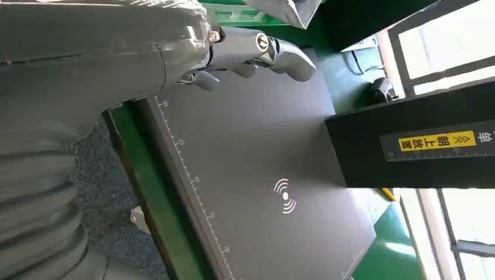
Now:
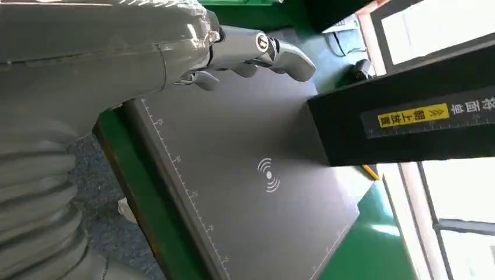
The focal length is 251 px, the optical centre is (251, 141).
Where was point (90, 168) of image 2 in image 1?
[106, 176]
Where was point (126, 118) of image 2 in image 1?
[149, 137]
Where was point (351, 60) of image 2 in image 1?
[368, 79]
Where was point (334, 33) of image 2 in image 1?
[353, 51]
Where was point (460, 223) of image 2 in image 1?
[481, 246]
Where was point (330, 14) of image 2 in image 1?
[350, 34]
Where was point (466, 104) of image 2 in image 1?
[493, 132]
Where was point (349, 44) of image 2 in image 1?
[367, 61]
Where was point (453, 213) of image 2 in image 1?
[474, 235]
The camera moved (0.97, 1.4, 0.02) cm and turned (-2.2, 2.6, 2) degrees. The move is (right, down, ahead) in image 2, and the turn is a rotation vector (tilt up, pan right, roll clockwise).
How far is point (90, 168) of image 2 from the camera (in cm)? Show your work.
Match in image 1: (106, 176)
Lens distortion: small
Without the rotation = (106, 176) rotated by (2.2, -2.6, -2) degrees = (92, 172)
Shift in y = 172 − 168 = 4 px, too small to triangulate
Depth by eye ≈ 82.5 cm
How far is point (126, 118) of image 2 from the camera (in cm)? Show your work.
Match in image 1: (149, 137)
Lens distortion: small
Without the rotation = (149, 137) rotated by (2.2, -2.6, -2) degrees = (135, 131)
Shift in y = 131 − 118 = 13 px
Pixels from centre = 131 − 141 = -10 px
Depth = (focal length × move down − pixels from centre × move ahead) / shift = (251 × 1.4 − (-10) × 0.02) / 13 = (351.4 − (-0.2)) / 13 = 351.6 / 13 = 27.0 cm
